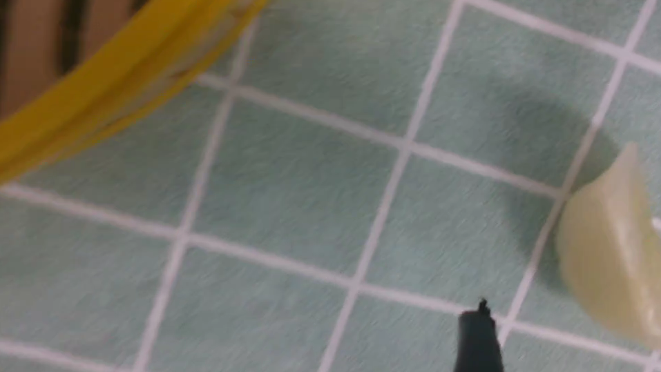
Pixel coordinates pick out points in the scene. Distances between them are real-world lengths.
how far between point (x=44, y=104) and point (x=18, y=115)
Answer: 0.4 cm
how far between point (x=326, y=143) and point (x=359, y=27)
A: 2.0 cm
B: 3.2 cm
Answer: B
how far between point (x=422, y=66) and point (x=167, y=293)
A: 17.1 cm
B: 9.3 cm
C: 2.8 cm
D: 5.1 cm
Answer: B
At what distance from the camera does point (x=359, y=27) appear?
A: 11.8 cm
B: 23.7 cm
C: 16.7 cm
Answer: C
